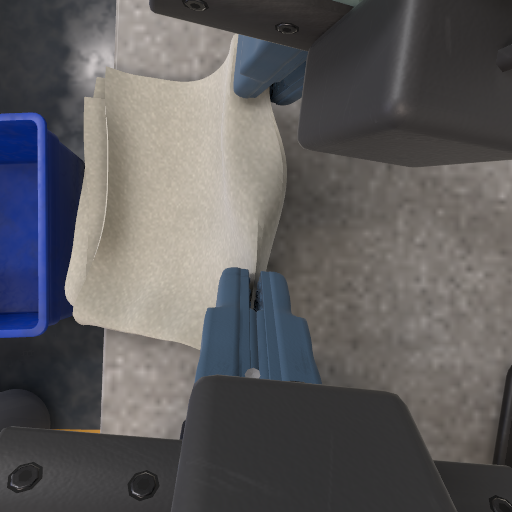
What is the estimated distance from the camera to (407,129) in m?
0.053

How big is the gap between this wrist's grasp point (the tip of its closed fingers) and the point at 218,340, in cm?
5.0

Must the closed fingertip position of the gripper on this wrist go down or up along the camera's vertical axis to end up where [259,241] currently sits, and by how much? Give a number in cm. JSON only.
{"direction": "up", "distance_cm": 2.3}

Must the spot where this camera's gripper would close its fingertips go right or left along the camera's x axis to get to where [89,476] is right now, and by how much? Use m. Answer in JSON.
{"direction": "left", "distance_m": 0.024}

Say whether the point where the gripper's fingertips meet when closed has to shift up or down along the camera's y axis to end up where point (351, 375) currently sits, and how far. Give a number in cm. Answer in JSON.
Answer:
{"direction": "down", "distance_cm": 5.3}

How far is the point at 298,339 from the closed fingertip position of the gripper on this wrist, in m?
0.046

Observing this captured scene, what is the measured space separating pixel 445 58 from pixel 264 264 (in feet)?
0.389

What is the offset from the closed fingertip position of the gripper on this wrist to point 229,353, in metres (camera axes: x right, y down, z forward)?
(-0.005, 0.009, -0.053)

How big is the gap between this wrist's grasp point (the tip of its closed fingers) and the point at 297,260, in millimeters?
79

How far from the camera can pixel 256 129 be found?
0.164 meters

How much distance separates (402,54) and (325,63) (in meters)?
0.023

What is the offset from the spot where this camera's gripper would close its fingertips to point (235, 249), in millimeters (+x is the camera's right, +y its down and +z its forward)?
(-7, -20, 15)

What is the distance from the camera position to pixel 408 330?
0.227 m

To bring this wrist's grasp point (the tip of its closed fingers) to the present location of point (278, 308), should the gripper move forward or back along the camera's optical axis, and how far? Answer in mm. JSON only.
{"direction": "back", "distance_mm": 29}

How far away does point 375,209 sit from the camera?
231 millimetres

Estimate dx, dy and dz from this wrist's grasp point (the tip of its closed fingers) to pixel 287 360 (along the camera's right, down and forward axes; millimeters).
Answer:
(11, 11, -52)

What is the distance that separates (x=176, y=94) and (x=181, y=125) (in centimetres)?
1.9

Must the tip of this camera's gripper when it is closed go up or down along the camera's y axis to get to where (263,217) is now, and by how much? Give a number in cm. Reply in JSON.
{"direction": "up", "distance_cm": 3.3}

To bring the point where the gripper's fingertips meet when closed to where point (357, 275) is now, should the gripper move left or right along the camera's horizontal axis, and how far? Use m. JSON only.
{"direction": "right", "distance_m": 0.063}

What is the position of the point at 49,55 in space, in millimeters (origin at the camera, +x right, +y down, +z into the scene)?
(-611, -593, 1136)
